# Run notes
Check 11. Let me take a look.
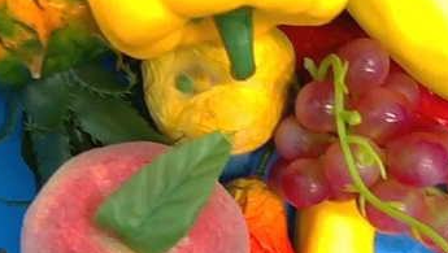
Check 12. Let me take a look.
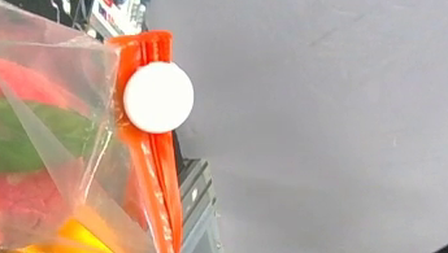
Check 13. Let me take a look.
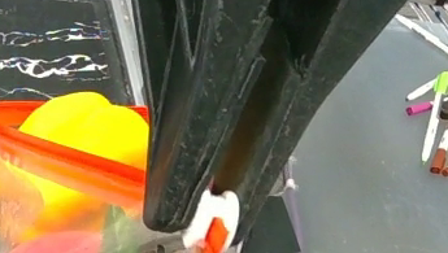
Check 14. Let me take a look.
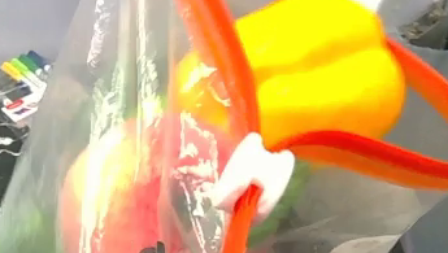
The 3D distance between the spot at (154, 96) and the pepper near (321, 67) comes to 83 mm.
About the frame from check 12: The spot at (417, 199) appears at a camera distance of 707 mm.
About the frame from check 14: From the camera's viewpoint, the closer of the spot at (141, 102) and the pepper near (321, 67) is the spot at (141, 102).
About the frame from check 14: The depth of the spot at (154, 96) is 152 mm.
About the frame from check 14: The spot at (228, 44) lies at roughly 143 mm from the camera.
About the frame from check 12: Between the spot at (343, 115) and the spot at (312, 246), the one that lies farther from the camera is the spot at (312, 246).
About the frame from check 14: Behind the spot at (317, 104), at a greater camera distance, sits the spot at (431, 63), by 544 mm.
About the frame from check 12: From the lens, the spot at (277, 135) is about 727 mm away.
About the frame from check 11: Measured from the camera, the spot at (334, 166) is 184 mm away.
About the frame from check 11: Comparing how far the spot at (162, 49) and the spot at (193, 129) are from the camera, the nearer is the spot at (162, 49).
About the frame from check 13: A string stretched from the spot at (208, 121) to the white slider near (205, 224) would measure 25 mm.
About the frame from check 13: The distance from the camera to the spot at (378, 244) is 564 mm.
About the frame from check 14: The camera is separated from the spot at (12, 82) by 673 mm.
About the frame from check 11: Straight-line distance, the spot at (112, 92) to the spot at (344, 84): 80 mm.
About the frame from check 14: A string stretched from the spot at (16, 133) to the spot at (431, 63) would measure 517 mm.
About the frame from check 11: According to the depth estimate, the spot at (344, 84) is 180 mm from the camera.
